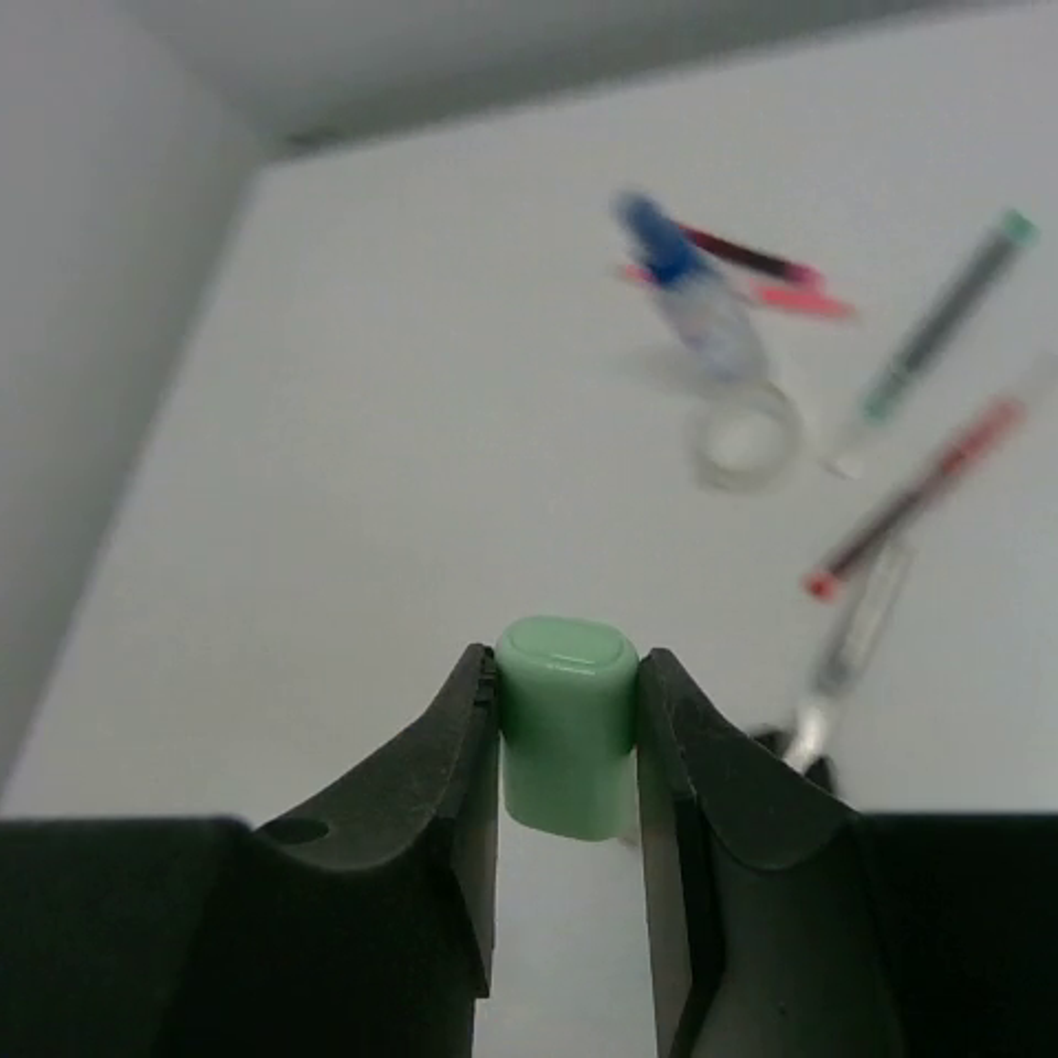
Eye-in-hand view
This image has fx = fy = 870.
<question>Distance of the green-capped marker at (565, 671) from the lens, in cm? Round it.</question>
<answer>13 centimeters</answer>
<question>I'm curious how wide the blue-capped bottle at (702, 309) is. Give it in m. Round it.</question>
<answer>0.03 meters</answer>
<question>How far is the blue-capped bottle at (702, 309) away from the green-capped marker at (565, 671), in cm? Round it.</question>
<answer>27 centimeters</answer>
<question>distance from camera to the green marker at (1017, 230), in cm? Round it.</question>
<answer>38 centimeters</answer>
